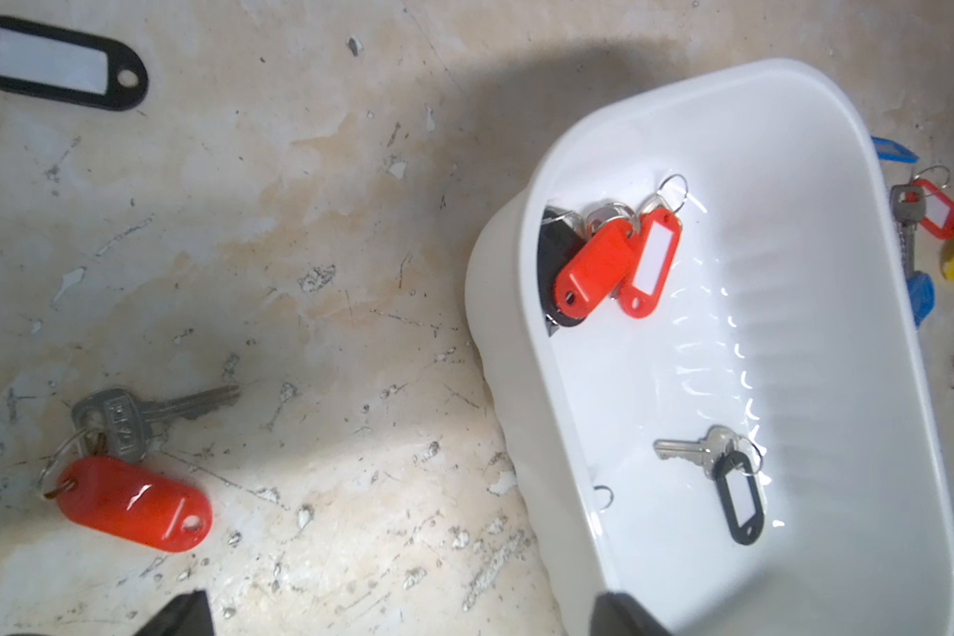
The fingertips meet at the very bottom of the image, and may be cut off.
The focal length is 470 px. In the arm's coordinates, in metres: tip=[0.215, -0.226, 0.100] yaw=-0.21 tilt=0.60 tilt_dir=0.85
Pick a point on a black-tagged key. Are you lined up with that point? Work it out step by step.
Black-tagged key: pixel (31, 59)
Spot straight below the gripper: (345, 501)
Offset right in the picture ≈ -0.101 m
Offset up in the picture ≈ 0.139 m
Picture right, in the arm's axes = (cos(yaw), sin(yaw)) = (cos(-0.21), sin(-0.21)) = (0.978, -0.208)
Picture up, in the arm's axes = (-sin(yaw), cos(yaw)) = (0.208, 0.978)
Move = offset right * picture right + offset up * picture up = -0.101 * (0.978, -0.208) + 0.139 * (0.208, 0.978) = (-0.070, 0.157) m
Goal = tip + move = (0.215, -0.226) + (-0.070, 0.157) = (0.145, -0.069) m
Distance to move = sqrt((-0.070)^2 + 0.157^2) = 0.172 m
Lined up (within 0.02 m)? 0.172 >= 0.02, so no
